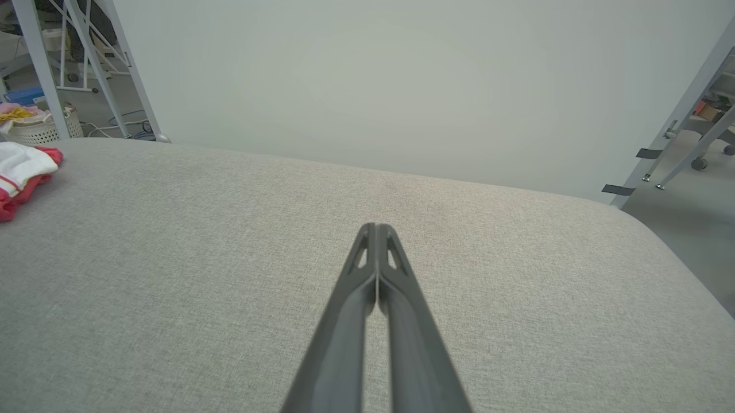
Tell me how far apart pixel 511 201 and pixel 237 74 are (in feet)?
2.051

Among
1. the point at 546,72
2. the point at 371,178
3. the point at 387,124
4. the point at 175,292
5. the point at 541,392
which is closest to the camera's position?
the point at 541,392

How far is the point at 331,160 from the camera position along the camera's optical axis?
2.372 ft

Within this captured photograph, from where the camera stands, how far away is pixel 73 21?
1.020 m

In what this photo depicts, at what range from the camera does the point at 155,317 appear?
0.744ft

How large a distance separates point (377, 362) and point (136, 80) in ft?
2.888

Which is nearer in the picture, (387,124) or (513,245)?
(513,245)

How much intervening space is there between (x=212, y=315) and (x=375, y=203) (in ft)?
0.720

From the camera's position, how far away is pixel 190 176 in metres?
0.392

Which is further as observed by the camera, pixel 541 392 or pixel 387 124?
pixel 387 124

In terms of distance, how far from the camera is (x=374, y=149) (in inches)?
26.76

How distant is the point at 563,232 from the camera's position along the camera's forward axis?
0.354 metres

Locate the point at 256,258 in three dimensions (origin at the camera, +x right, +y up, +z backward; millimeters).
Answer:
(-110, -53, -280)

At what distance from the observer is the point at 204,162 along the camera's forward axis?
434mm

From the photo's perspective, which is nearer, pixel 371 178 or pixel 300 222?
pixel 300 222

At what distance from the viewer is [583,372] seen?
0.215 m

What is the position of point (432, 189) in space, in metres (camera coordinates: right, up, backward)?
(0.099, 0.024, -0.420)

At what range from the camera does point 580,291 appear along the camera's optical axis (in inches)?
10.99

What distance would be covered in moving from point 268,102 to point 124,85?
83.41 inches

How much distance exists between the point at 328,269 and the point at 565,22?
1.860 ft

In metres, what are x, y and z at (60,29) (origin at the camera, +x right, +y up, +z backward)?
(-2.134, 1.228, -1.808)

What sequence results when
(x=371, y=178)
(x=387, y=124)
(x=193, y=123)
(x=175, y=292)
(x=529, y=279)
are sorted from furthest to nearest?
(x=193, y=123), (x=387, y=124), (x=371, y=178), (x=529, y=279), (x=175, y=292)

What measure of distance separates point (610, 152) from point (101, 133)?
198.9cm
